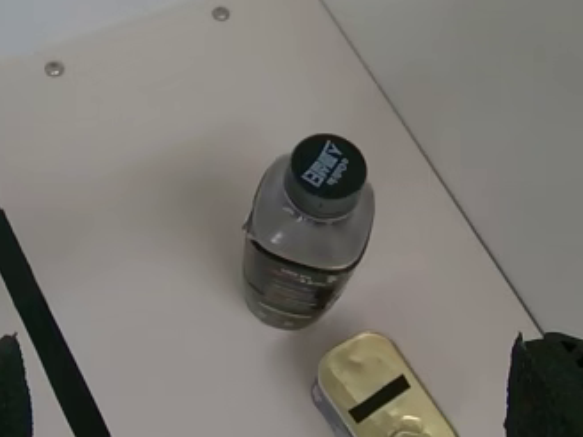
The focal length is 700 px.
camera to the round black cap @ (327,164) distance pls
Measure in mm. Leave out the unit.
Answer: 342
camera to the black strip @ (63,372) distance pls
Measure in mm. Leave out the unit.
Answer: 450
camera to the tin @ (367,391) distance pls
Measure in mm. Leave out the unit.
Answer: 431
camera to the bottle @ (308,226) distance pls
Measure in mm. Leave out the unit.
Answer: 362
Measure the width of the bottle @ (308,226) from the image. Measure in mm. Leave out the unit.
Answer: 64
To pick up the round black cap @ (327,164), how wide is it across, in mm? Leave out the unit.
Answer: 36
